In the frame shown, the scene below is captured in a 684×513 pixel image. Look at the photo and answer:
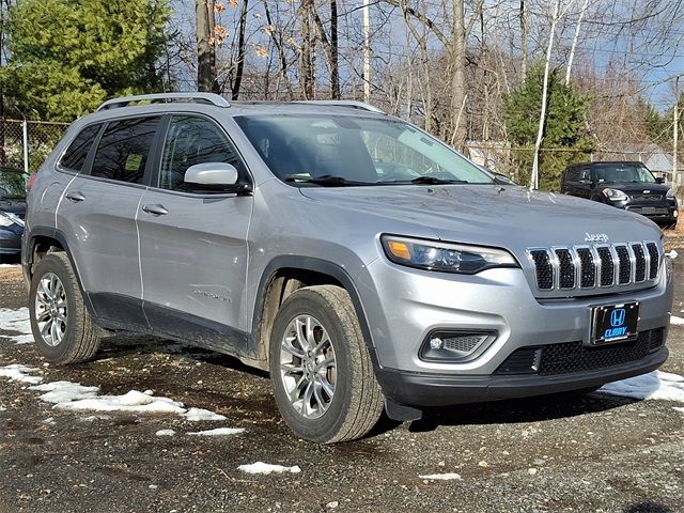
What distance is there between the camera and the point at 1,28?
20.5 m

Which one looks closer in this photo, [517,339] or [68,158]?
[517,339]

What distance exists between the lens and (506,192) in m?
4.94

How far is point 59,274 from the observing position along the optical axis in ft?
20.2

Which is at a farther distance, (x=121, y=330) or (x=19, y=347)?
(x=19, y=347)

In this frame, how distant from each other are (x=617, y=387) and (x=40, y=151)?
14608 mm

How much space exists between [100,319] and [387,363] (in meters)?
2.61

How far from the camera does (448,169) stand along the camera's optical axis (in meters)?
5.55

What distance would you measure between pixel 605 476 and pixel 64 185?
163 inches

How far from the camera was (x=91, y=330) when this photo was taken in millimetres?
6074

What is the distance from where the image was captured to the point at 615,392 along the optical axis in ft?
17.7

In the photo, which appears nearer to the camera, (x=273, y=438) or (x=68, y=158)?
(x=273, y=438)

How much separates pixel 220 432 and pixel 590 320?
1945 mm

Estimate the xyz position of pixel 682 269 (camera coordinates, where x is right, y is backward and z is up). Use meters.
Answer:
(4.79, -12.46, -0.19)

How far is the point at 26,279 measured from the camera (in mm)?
6695

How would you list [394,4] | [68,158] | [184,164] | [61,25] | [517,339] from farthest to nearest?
1. [394,4]
2. [61,25]
3. [68,158]
4. [184,164]
5. [517,339]

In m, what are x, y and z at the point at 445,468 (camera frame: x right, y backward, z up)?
(0.47, -4.02, -0.96)

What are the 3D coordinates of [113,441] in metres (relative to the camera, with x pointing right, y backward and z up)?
(-1.14, -4.43, -0.93)

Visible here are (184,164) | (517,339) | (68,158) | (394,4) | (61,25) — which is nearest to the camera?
(517,339)

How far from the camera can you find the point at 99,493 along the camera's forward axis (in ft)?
12.2

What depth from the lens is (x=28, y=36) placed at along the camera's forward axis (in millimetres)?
18969

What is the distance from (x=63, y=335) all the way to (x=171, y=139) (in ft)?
5.53

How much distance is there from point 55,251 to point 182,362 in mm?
1241
